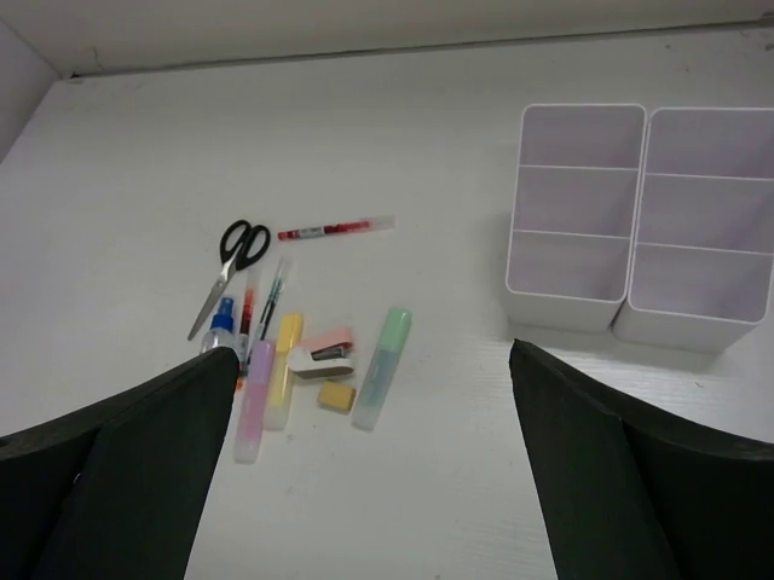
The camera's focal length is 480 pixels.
Where would you grab the blue cap @ (224, 317), its left or right side, to pull it out toward the nearest side edge of the image? Answer: left
Which border of the frame, right or left, lies nearest the blue cap @ (224, 317)? Answer: left
